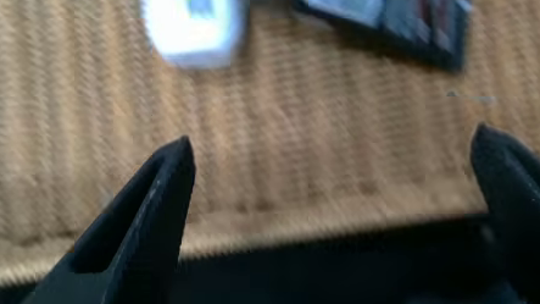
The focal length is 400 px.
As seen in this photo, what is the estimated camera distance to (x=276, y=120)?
0.752 feet

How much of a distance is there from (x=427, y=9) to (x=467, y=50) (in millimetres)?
41

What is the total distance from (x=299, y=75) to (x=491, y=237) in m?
0.15

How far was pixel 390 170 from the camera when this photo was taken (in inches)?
8.86

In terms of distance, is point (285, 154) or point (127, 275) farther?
point (285, 154)

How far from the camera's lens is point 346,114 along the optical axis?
0.23 m

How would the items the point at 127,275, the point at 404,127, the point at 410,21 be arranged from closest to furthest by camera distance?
the point at 127,275 < the point at 410,21 < the point at 404,127

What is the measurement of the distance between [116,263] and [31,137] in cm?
19.3

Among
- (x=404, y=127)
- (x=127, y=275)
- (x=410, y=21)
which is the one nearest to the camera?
(x=127, y=275)

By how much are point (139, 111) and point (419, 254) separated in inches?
7.25

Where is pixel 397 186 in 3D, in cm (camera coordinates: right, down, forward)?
(7.5, 2.0, 22.4)

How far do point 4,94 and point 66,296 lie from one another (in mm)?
210

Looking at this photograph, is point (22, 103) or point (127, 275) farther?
point (22, 103)

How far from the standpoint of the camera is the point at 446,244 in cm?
22.7

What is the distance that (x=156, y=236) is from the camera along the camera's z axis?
0.09 metres

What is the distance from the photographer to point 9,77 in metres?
0.24

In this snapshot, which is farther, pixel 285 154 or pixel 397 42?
pixel 285 154

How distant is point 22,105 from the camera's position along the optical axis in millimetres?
235

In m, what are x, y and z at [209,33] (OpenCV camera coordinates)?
(-0.029, -0.058, 0.197)

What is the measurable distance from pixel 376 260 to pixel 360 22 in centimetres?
13.5

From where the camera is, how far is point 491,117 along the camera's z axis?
0.22m

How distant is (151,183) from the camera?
0.10 meters

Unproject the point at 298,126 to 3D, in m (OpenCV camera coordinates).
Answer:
(0.017, -0.015, 0.228)
